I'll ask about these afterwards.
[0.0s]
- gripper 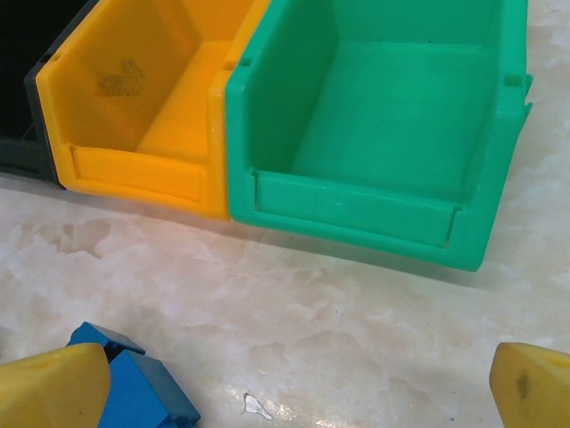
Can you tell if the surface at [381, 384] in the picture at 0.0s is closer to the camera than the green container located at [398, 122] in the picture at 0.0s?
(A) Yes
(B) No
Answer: A
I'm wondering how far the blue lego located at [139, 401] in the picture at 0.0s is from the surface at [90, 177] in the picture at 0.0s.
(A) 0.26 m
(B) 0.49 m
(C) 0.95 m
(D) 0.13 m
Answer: D
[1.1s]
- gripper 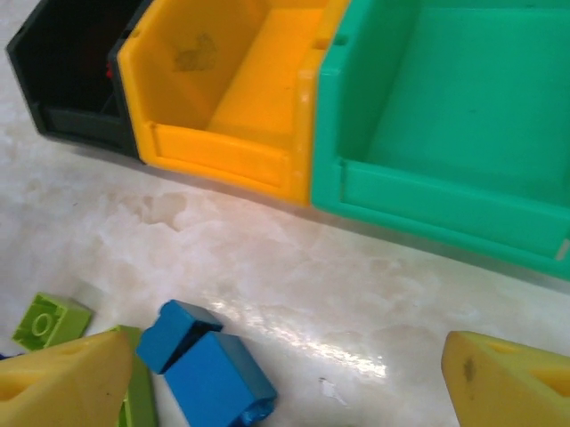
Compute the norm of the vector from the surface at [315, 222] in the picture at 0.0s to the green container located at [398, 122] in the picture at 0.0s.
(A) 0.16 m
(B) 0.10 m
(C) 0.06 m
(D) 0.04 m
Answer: B
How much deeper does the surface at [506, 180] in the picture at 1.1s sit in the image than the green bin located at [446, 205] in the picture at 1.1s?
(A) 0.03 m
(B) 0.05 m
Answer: A
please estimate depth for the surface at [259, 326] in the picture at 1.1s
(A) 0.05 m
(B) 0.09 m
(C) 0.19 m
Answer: C
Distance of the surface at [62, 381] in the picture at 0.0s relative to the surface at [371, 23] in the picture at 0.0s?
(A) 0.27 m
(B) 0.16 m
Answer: A
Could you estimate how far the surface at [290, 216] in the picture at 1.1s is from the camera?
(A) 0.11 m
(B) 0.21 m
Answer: B
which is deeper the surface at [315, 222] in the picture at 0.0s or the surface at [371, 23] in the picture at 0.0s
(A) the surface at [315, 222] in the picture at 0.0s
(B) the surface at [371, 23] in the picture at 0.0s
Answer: B
